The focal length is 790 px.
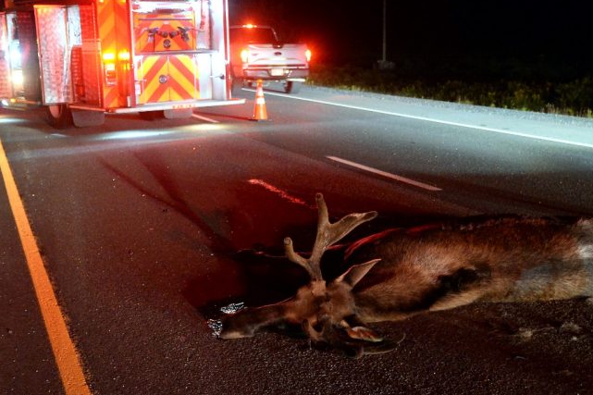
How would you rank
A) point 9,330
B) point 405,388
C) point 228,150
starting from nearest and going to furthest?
point 405,388 < point 9,330 < point 228,150

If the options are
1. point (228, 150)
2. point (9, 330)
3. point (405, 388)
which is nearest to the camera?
point (405, 388)

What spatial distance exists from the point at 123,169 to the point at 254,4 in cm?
5174

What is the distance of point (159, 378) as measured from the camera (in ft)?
15.6

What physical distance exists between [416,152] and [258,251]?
5.93 meters

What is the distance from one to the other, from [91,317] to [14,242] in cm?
239

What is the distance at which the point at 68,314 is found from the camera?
19.0ft

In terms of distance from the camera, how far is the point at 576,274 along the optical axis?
533cm

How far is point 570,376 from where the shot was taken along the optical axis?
470cm

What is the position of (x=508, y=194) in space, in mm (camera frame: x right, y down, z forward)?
(2445, -31, 9223)

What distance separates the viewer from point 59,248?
7470mm

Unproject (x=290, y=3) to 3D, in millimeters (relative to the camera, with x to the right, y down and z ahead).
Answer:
(-539, -18629, 76529)

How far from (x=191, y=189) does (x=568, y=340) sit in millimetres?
5740

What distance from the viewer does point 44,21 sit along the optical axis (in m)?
15.3

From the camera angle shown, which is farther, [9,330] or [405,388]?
[9,330]

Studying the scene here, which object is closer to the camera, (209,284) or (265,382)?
(265,382)

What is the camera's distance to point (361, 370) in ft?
15.8

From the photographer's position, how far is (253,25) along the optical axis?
25.6m

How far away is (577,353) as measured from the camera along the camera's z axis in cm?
500

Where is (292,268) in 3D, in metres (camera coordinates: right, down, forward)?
(-0.03, 0.55, 6.07)

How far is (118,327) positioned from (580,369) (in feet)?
9.98

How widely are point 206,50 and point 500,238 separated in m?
11.1
